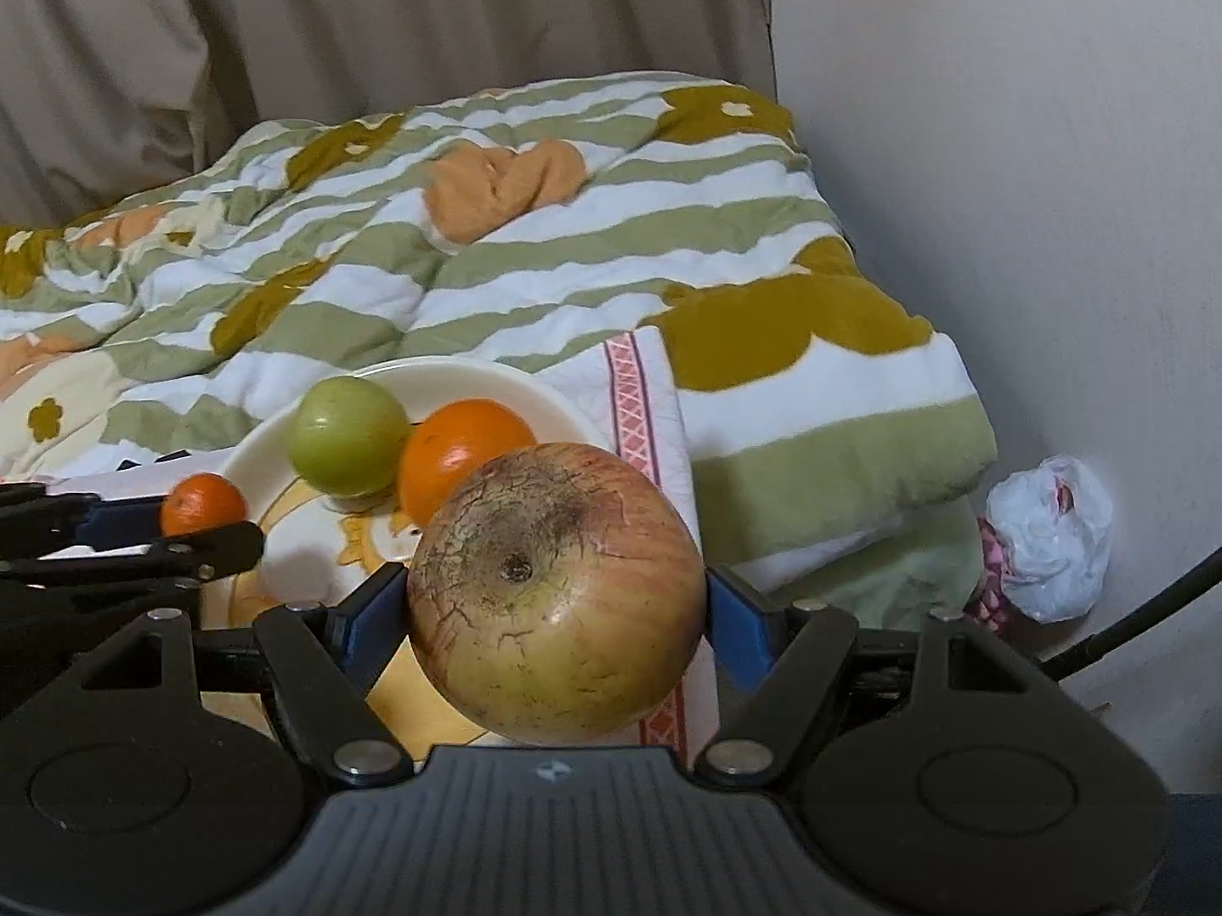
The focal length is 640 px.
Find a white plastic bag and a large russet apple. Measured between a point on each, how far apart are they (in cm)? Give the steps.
White plastic bag: at (1053, 534), depth ≈ 44.7 cm
Large russet apple: at (557, 591), depth ≈ 11.0 cm
Difference in the image plane ≈ 47.2 cm
Depth difference = 44.7 − 11.0 = 33.7 cm
Straight-line distance = √(difference in the image plane² + depth difference²) = √(47.2² + 33.7²) = 58.0 cm
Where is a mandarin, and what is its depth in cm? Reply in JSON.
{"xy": [204, 502], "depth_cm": 21.0}
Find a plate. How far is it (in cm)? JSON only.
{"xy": [261, 454], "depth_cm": 28.6}
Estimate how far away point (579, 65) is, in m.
1.20
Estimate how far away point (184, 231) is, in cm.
94.1
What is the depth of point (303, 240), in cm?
82.7
